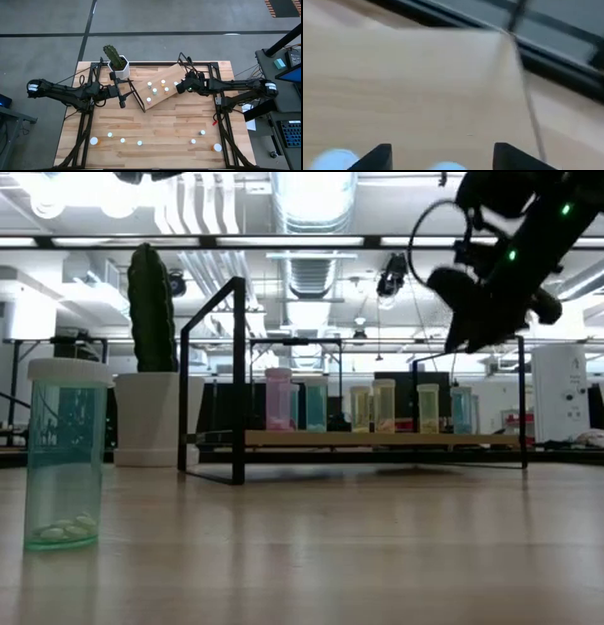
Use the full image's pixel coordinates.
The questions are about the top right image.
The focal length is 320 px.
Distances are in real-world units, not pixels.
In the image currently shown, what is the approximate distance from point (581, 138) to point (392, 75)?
18.0 centimetres

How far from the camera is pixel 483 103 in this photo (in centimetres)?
25.2

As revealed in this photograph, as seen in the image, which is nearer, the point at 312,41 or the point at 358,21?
the point at 312,41

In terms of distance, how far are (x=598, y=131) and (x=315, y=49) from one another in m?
0.266

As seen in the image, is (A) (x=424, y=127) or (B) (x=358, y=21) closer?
(A) (x=424, y=127)

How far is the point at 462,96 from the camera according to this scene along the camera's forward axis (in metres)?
0.253

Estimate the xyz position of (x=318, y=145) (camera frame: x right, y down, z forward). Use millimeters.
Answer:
(-95, 42, 212)

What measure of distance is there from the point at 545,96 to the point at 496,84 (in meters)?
0.081

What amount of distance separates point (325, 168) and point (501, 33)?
204 mm

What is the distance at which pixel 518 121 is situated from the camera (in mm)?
246

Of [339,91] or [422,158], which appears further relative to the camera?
[339,91]

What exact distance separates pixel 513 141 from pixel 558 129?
0.083 m

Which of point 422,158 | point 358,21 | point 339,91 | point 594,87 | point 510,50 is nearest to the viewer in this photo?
point 422,158

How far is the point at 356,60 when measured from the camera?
0.851 feet

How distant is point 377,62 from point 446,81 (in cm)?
6.0

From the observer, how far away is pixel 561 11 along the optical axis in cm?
165.9

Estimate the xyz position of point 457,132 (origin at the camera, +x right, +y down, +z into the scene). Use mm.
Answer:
(2, 35, 234)

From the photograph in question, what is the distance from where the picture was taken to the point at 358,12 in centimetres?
35.5

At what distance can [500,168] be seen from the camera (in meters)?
0.104

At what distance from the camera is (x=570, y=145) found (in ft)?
0.958

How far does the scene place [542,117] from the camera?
12.05 inches

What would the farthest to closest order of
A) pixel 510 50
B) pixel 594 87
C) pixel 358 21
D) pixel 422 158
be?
pixel 358 21, pixel 594 87, pixel 510 50, pixel 422 158

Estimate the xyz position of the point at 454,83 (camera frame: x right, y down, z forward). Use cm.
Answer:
(0.0, -0.1, 25.9)
